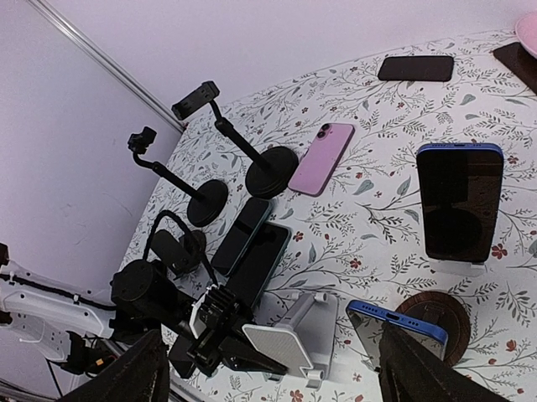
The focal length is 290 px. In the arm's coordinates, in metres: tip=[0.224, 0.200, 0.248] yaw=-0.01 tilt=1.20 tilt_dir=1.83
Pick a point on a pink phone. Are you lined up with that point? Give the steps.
Pink phone: at (317, 165)
Going straight down, the gripper lands at: (401, 363)
Offset right in the picture ~ -0.061 m
Offset up in the picture ~ 0.317 m
Picture right, in the arm's axes = (cos(yaw), sin(yaw)) = (cos(-0.01), sin(-0.01)) = (1.000, -0.010)
Picture up, in the arm's axes = (-sin(yaw), cos(yaw)) = (0.010, 1.000)
Move = offset right * picture right + offset up * picture up = -0.061 * (1.000, -0.010) + 0.317 * (0.010, 1.000) = (-0.058, 0.318) m
New position = tip + move = (0.224, 0.200) + (-0.058, 0.318) = (0.166, 0.518) m
Length of the move = sqrt((-0.058)**2 + 0.318**2) = 0.323 m
Lined up (within 0.02 m)? 0.323 >= 0.02, so no
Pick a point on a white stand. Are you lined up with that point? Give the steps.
White stand: at (280, 341)
Going straight down, the gripper lands at: (401, 363)
Offset right in the picture ~ -0.095 m
Offset up in the picture ~ 0.035 m
Picture right, in the arm's axes = (cos(yaw), sin(yaw)) = (cos(-0.01), sin(-0.01)) = (1.000, -0.010)
Picture up, in the arm's axes = (-sin(yaw), cos(yaw)) = (0.010, 1.000)
Move = offset right * picture right + offset up * picture up = -0.095 * (1.000, -0.010) + 0.035 * (0.010, 1.000) = (-0.095, 0.036) m
New position = tip + move = (0.224, 0.200) + (-0.095, 0.036) = (0.129, 0.236) m
Length of the move = sqrt((-0.095)**2 + 0.036**2) = 0.102 m
Lined up (within 0.02 m)? 0.102 >= 0.02, so no
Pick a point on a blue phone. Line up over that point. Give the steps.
Blue phone: at (461, 175)
Going straight down, the gripper lands at: (401, 363)
Offset right in the picture ~ 0.105 m
Offset up in the picture ~ 0.111 m
Picture right, in the arm's axes = (cos(yaw), sin(yaw)) = (cos(-0.01), sin(-0.01)) = (1.000, -0.010)
Picture up, in the arm's axes = (-sin(yaw), cos(yaw)) = (0.010, 1.000)
Move = offset right * picture right + offset up * picture up = 0.105 * (1.000, -0.010) + 0.111 * (0.010, 1.000) = (0.106, 0.110) m
New position = tip + move = (0.224, 0.200) + (0.106, 0.110) = (0.330, 0.310) m
Length of the move = sqrt(0.106**2 + 0.110**2) = 0.153 m
Already lined up (within 0.02 m)? 0.153 >= 0.02, so no
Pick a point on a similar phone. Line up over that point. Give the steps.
Similar phone: at (254, 213)
Going straight down, the gripper lands at: (401, 363)
Offset right in the picture ~ -0.185 m
Offset up in the picture ~ 0.268 m
Picture right, in the arm's axes = (cos(yaw), sin(yaw)) = (cos(-0.01), sin(-0.01)) = (1.000, -0.010)
Picture up, in the arm's axes = (-sin(yaw), cos(yaw)) = (0.010, 1.000)
Move = offset right * picture right + offset up * picture up = -0.185 * (1.000, -0.010) + 0.268 * (0.010, 1.000) = (-0.182, 0.270) m
New position = tip + move = (0.224, 0.200) + (-0.182, 0.270) = (0.042, 0.470) m
Length of the move = sqrt((-0.182)**2 + 0.270**2) = 0.326 m
Already lined up (within 0.02 m)? 0.326 >= 0.02, so no
